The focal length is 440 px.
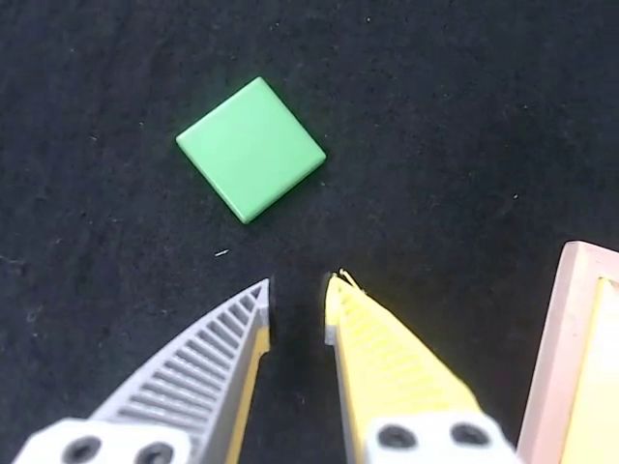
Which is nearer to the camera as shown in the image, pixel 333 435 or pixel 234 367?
pixel 234 367

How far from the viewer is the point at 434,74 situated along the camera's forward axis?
157 mm

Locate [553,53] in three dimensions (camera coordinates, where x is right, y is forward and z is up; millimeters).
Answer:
(93, 162, 63)

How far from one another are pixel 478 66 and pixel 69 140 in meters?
0.143

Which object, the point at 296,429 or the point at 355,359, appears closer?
the point at 355,359

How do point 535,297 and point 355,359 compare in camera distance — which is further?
point 535,297

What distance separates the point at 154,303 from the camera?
0.142m

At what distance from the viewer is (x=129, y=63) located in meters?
0.149

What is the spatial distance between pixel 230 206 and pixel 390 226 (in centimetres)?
5.4

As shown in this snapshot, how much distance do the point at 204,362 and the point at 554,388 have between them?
12.0 cm

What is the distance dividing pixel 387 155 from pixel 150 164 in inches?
3.16

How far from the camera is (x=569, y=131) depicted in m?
0.159

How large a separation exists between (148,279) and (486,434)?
0.106 meters

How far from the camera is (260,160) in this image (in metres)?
0.142

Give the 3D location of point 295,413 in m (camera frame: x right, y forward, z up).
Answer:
(-0.001, 0.142, -0.060)

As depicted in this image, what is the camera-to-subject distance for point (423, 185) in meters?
0.153

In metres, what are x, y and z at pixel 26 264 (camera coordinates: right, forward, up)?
(-0.086, 0.140, -0.012)

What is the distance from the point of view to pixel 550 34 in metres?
0.162

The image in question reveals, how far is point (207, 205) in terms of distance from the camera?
146 millimetres

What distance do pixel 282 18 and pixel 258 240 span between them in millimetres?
78

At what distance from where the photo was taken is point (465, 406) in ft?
0.277
